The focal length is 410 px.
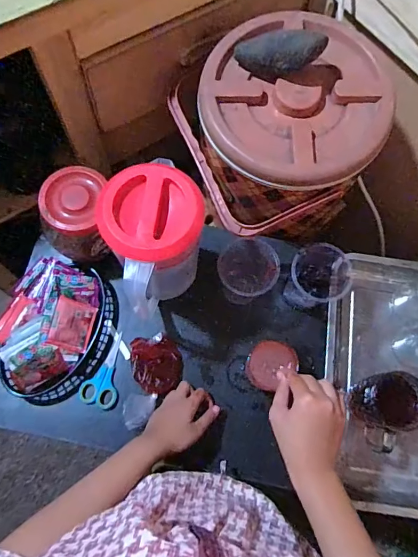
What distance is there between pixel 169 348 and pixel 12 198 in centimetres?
44.3

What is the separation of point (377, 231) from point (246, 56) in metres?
0.494

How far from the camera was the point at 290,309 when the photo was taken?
2.217 ft

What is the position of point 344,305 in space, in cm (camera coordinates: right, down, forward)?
(22.8, 4.6, 68.9)

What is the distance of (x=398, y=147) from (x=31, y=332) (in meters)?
0.734

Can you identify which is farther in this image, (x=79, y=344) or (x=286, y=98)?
(x=79, y=344)

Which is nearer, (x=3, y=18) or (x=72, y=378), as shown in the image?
(x=3, y=18)

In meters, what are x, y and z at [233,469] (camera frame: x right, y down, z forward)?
(0.036, 0.285, 0.610)

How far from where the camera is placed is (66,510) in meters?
0.442

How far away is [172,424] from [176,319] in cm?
17.5

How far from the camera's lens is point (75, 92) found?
0.619 meters

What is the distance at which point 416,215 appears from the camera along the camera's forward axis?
82.6 cm

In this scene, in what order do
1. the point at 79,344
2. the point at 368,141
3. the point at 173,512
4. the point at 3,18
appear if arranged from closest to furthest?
the point at 173,512
the point at 3,18
the point at 368,141
the point at 79,344

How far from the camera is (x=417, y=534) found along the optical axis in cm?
132.7

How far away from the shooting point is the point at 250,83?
58.9 cm

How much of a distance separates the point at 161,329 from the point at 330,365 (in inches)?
10.75

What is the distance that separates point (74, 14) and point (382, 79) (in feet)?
1.382

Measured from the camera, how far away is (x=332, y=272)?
2.149 feet

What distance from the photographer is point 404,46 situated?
0.635m

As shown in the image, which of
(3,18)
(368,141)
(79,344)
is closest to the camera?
(3,18)

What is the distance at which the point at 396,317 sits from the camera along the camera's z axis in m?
0.699

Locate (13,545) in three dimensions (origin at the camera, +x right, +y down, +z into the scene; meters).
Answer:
(-0.188, 0.256, 0.395)
